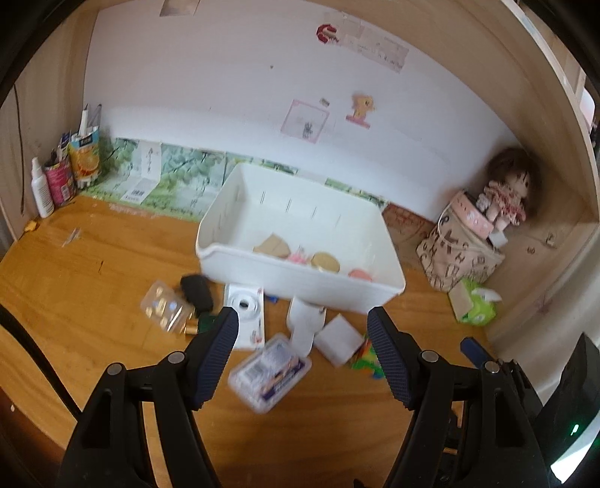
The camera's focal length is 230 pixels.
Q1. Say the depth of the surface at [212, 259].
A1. It's 28.4 centimeters away.

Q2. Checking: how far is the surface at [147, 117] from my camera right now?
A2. The camera is 34.2 centimeters from the surface at [147, 117].

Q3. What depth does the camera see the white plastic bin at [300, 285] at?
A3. It's about 31.6 centimeters away.

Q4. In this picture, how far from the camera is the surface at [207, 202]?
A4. Estimated at 44.7 centimeters.

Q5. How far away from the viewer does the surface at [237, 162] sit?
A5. That's 43.3 centimeters.

